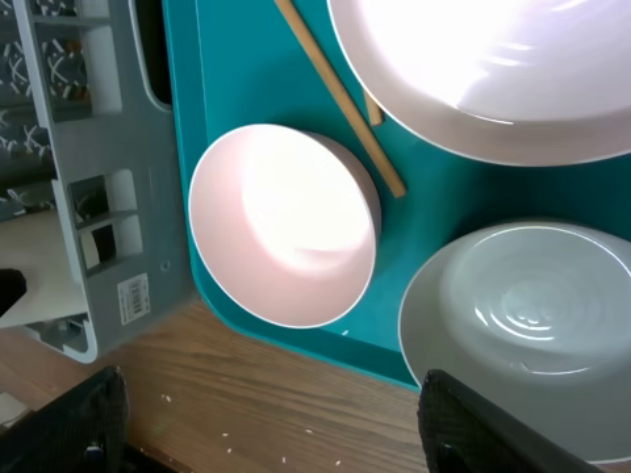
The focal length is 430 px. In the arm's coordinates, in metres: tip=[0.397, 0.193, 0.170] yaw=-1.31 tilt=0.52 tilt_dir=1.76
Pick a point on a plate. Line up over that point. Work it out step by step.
Plate: at (547, 309)
Spot straight below the gripper: (429, 193)
Gap right in the image ~ 0.067 m
Gap up in the image ~ -0.051 m
Image right, in the arm's axes = (cos(yaw), sin(yaw)) = (cos(-1.31), sin(-1.31)) = (0.258, -0.966)
Image up, in the arm's axes = (-sin(yaw), cos(yaw)) = (0.966, 0.258)
Move = gap right * image right + gap up * image up = 0.067 * (0.258, -0.966) + (-0.051) * (0.966, 0.258) = (-0.032, -0.078) m
New position = tip + move = (0.397, 0.193) + (-0.032, -0.078) = (0.365, 0.115) m
Length of the move = sqrt((-0.032)**2 + (-0.078)**2) = 0.084 m
Already lined up (within 0.02 m)? 0.084 >= 0.02, so no
